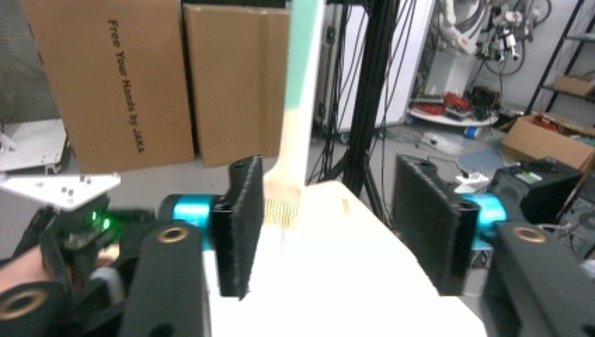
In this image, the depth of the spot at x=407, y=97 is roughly 243.6 centimeters.
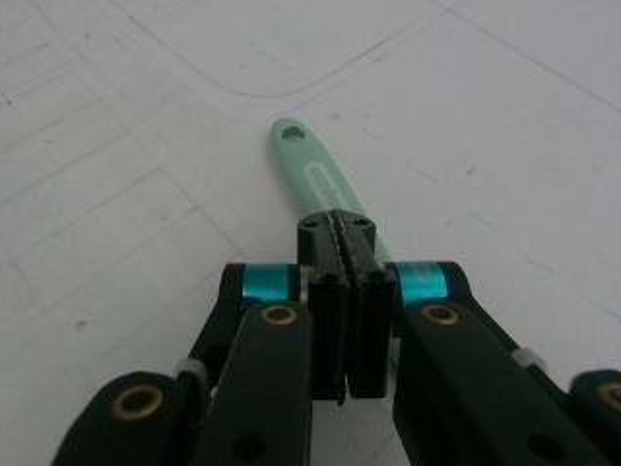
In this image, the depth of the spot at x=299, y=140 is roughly 13.3 centimeters.
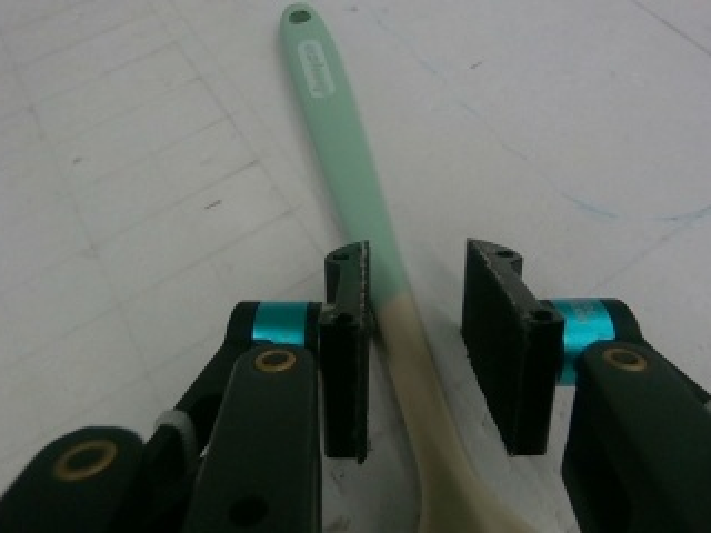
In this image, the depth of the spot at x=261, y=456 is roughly 5.1 centimeters.
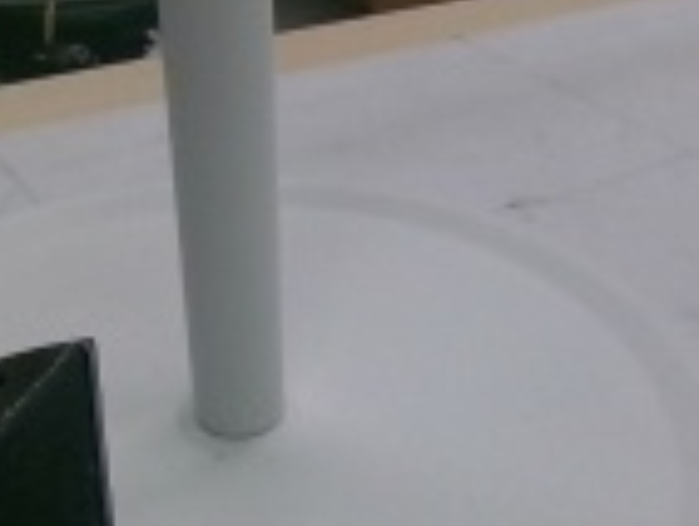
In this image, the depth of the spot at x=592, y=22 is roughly 49.7 centimeters.
